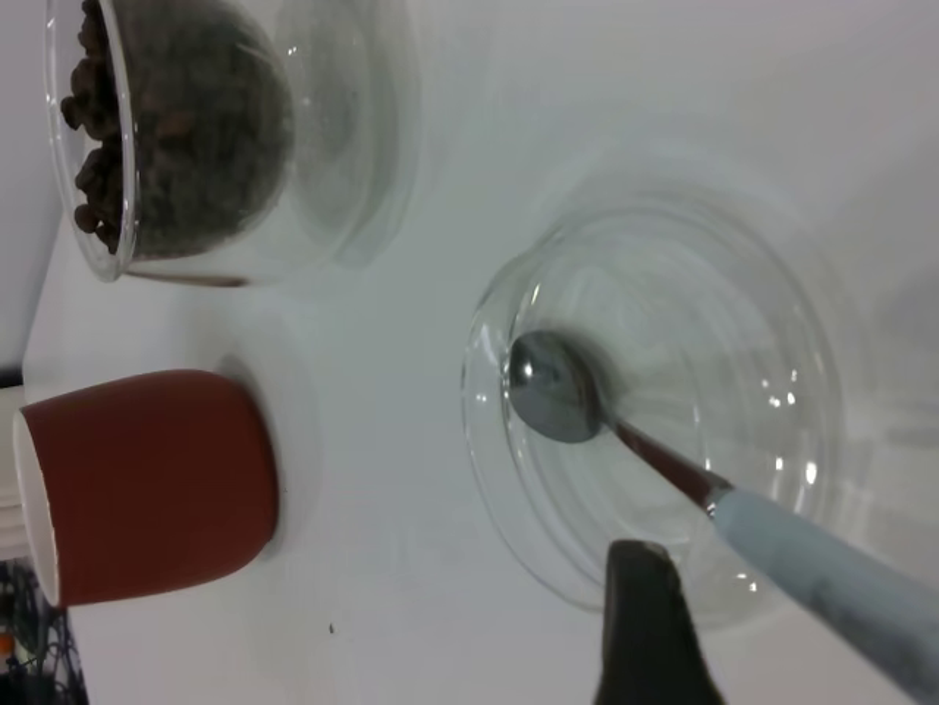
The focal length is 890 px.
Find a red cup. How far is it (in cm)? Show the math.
Location: (148, 478)
Endpoints: (127, 379), (169, 590)
Size in the image = √((169 - 127)² + (590 - 379)²) = 215 px
Real size ≈ 8.8 cm
Distance = focal length × real size / size in the image = 890 × 8.8 / 215 = 36.4 cm
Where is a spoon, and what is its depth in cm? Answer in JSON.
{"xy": [555, 389], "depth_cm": 21.1}
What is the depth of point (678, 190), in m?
0.180
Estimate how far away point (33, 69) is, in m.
0.511
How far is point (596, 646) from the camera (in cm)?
22.1
